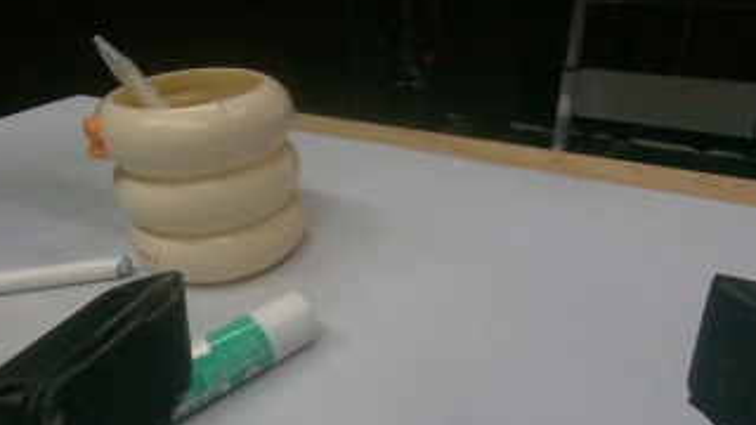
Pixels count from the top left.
The cream holder at [201, 152] appears at a camera distance of 24.3 cm.
The cream holder at [201, 152] and the white pen at [124, 69] are 7.7 cm apart.
The real width of the cream holder at [201, 152] is roughly 9.6 cm.
As for the white pen at [124, 69] and the green-and-white glue stick, the farther away is the white pen.
